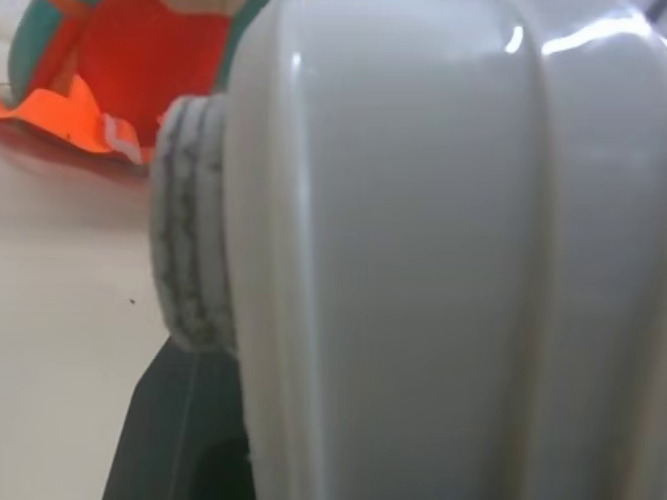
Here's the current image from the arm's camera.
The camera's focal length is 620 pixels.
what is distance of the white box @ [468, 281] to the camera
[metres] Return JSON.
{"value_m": 0.055}
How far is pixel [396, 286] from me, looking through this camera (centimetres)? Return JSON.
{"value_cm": 5.4}
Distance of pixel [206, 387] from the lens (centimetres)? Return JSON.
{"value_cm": 6.5}
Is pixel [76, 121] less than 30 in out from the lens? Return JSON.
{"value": true}
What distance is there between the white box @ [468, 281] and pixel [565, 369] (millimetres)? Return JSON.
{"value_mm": 12}
